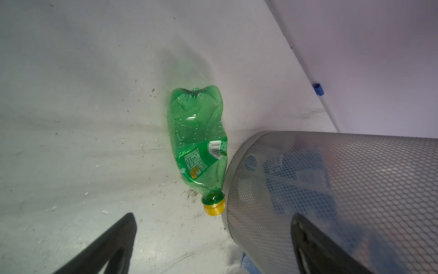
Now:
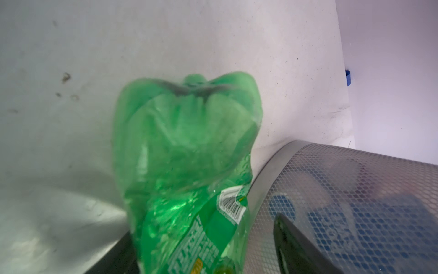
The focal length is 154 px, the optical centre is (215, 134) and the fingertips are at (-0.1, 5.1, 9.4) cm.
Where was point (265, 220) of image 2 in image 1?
[240, 169]
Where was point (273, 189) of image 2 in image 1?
[246, 153]
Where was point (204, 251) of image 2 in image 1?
[200, 165]
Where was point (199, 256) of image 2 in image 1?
[198, 165]
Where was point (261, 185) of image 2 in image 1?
[240, 153]
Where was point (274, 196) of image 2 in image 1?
[246, 156]
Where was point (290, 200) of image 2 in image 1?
[255, 158]
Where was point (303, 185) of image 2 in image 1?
[267, 152]
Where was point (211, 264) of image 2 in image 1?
[203, 170]
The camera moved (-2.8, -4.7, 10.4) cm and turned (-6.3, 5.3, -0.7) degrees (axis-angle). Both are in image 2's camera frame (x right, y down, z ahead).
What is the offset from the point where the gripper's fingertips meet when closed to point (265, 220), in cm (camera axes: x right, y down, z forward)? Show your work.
Match in image 1: (240, 169)
Lens distortion: small
With the camera's turn undone = (240, 169) rotated by (6.3, -5.3, 0.7) degrees = (225, 151)
Shift in y = 151 − 220 = -69 px
Pixels from centre = 151 − 134 = 17 px
Depth = (focal length × move down − pixels from centre × move ahead) / shift = (154 × (-4.7) − 17 × 10.4) / (-69) = (-723.8 − 176.8) / (-69) = -900.6 / (-69) = 13.1 cm
Right of the camera ≈ 4.3 cm
Down from the camera ≈ 6.8 cm
From the fingertips = (right, down, depth) − fingertips = (4.3, 6.8, 13.1) − (-0.1, 5.1, 9.4) = (4.4, 1.7, 3.7) cm
Between the fingers? no
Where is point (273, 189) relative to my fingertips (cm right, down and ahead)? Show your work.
Match in image 1: (246, 153)
Lens distortion: small
With the camera's turn undone = (246, 153) rotated by (6.3, -5.3, 0.7) degrees = (231, 136)
Shift in y = 136 − 189 = -53 px
Pixels from centre = 136 − 134 = 2 px
Depth = (focal length × move down − pixels from centre × move ahead) / shift = (154 × (-4.7) − 2 × 10.4) / (-53) = (-723.8 − 20.8) / (-53) = -744.6 / (-53) = 14.0 cm
Right of the camera ≈ 5.3 cm
Down from the camera ≈ 4.7 cm
From the fingertips = (right, down, depth) − fingertips = (5.3, 4.7, 14.0) − (-0.1, 5.1, 9.4) = (5.4, -0.4, 4.6) cm
Between the fingers? no
